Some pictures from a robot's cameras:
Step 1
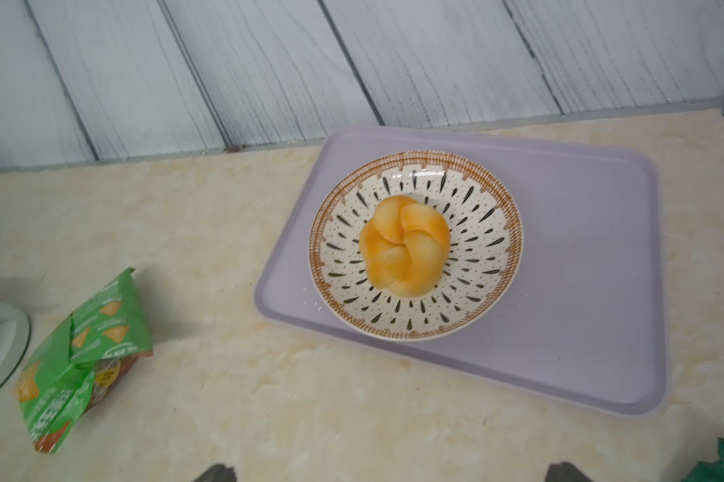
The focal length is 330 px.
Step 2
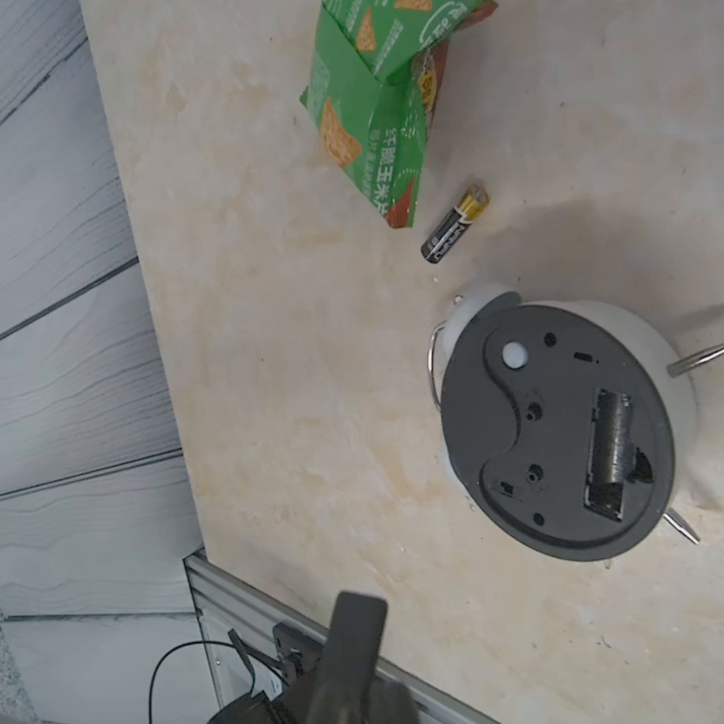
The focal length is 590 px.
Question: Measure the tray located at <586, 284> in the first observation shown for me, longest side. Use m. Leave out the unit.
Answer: 0.379

